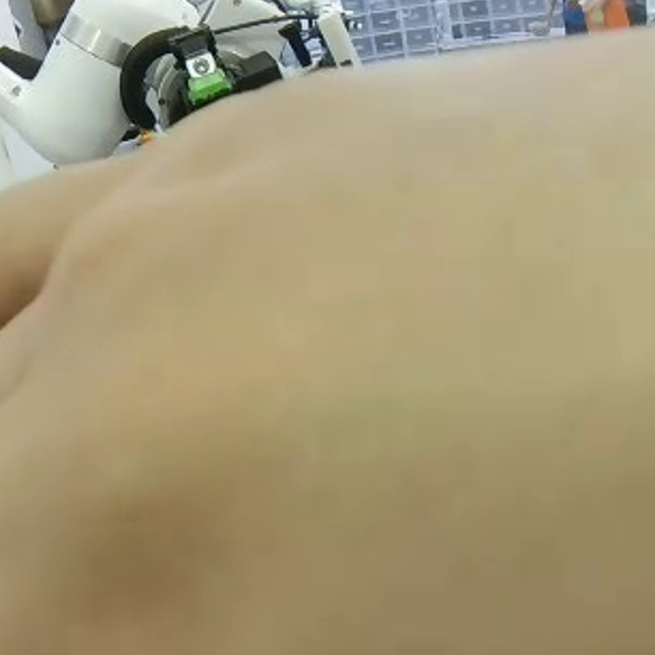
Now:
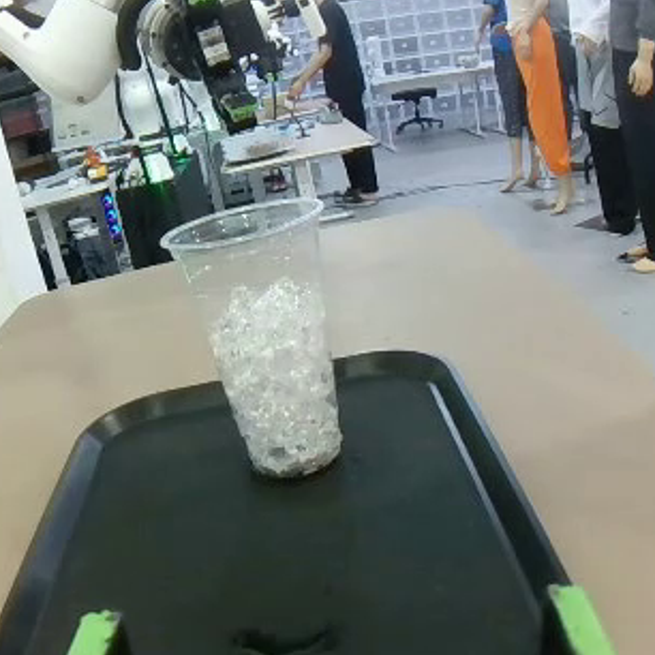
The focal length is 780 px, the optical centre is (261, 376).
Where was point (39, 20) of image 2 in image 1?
[33, 68]
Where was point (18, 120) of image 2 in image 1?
hidden
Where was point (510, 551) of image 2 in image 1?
out of view
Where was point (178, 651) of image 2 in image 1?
out of view
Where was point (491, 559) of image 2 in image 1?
out of view
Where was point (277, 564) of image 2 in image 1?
out of view
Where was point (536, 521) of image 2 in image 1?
out of view
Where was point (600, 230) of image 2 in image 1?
out of view
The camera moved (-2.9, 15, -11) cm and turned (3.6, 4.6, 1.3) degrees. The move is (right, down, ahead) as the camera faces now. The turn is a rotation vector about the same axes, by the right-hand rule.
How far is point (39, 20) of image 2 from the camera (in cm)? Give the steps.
Match in image 1: (33, 68)
Lens distortion: too large to triangulate
Estimated depth ~ 75.7 cm
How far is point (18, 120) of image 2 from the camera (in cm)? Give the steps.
Match in image 1: hidden, so can't triangulate
Estimated depth ~ 433.7 cm
